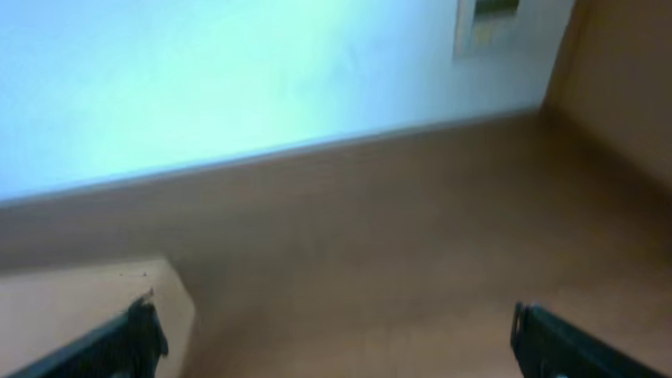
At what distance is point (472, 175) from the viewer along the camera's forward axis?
23.98 inches

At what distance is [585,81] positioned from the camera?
0.672m

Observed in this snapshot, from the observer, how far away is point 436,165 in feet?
2.103

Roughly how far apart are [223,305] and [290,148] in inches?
14.10

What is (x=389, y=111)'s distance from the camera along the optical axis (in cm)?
72.7

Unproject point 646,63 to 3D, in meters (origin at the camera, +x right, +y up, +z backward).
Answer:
(0.478, 0.193, -0.550)

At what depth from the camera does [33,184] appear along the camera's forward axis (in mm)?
691

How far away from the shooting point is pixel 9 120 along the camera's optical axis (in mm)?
610

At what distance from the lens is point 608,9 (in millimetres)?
596

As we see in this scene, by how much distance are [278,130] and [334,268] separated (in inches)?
13.05

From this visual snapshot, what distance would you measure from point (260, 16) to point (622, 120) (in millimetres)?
629

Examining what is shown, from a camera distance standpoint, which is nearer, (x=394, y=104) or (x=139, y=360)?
(x=139, y=360)

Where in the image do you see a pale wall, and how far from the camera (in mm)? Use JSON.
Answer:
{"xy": [209, 80], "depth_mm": 625}

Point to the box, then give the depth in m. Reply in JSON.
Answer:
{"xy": [75, 314], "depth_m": 0.350}

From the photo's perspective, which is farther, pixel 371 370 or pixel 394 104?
pixel 394 104

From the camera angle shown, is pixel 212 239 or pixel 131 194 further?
pixel 131 194

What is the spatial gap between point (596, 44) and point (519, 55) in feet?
0.401

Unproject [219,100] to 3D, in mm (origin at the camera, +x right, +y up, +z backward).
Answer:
(-208, 158, -651)

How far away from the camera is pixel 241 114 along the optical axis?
2.215 feet
